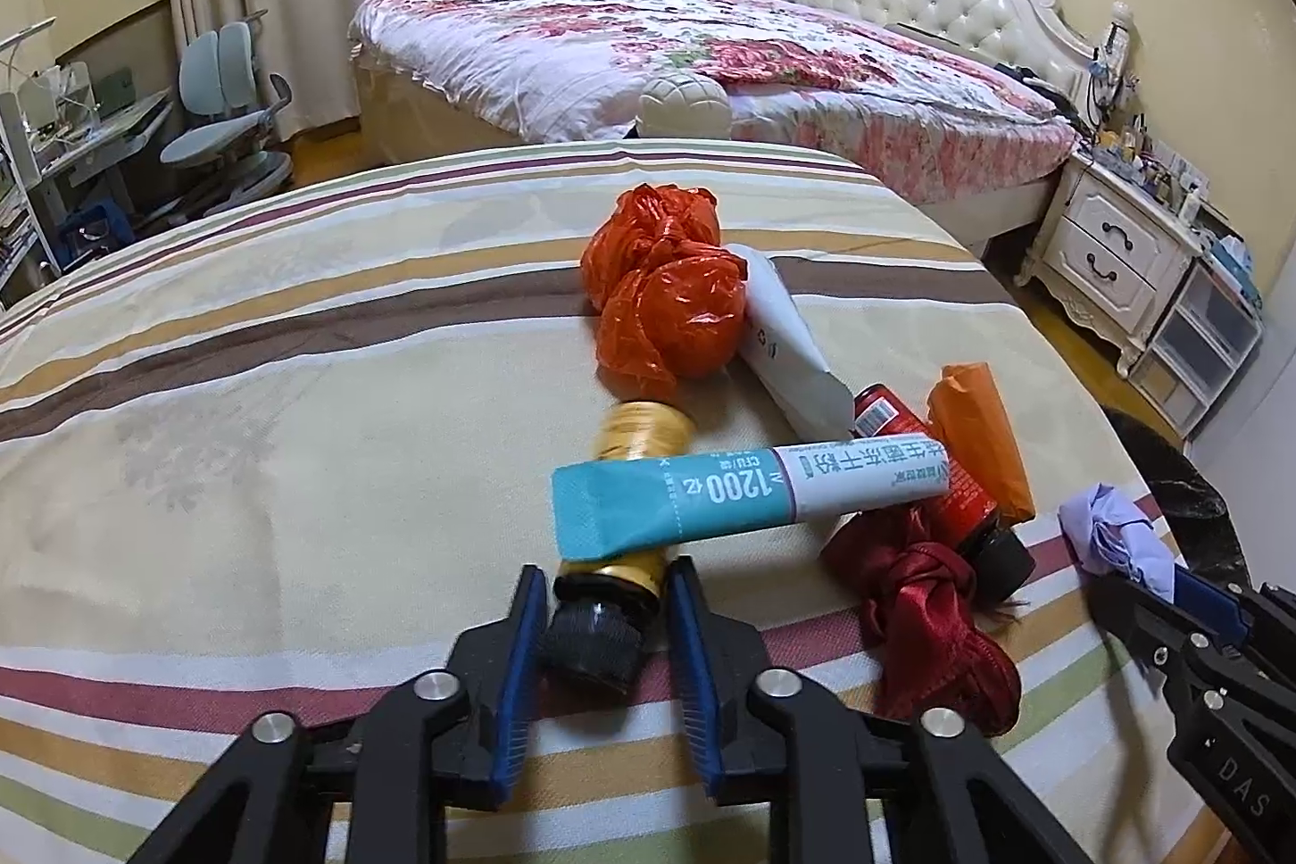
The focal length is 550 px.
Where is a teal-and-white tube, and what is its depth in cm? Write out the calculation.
Location: (610, 509)
Edge pixels: (744, 451), (757, 530)
Size in pixels = √((757 - 744)² + (530 - 451)²) = 80 px
Real size ≈ 1.7 cm
Distance from the camera = focal length × real size / size in pixels = 550 × 1.7 / 80 = 11.7 cm
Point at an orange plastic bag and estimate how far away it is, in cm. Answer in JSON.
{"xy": [665, 287], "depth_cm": 15.0}
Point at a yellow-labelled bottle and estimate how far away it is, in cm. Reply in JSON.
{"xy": [610, 602], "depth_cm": 10.7}
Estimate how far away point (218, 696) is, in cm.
10.1
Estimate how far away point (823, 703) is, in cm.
7.2
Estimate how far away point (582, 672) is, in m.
0.101
